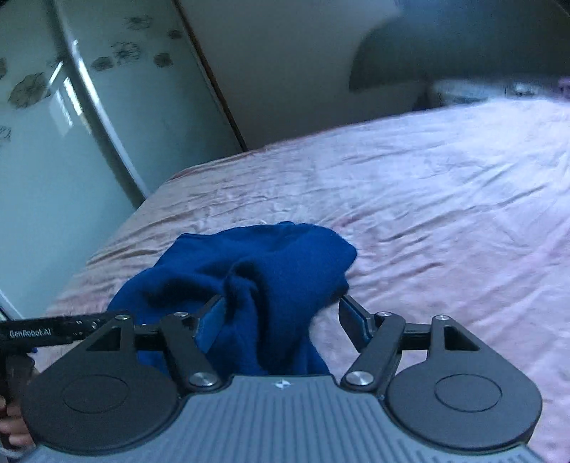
Need depth of the point at x=203, y=119 from the camera. Answer in cm. Answer: 132.4 centimetres
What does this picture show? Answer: It shows a black gripper in front of a crumpled dark blue cloth on a wrinkled, pale pinkish sheet.
i need the depth for the blue garment seen at x=257, y=274
Answer in cm. Answer: 16.3 centimetres
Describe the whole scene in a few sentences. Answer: A crumpled dark blue cloth, possibly a garment, lies on a wrinkled, pale pinkish sheet. Two black gripper fingers are at the bottom of the view, in front of the cloth. A plain grey surface and a dark shape are in the background, and part of a hand and a dark object show at the left edge.
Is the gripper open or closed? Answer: It is open.
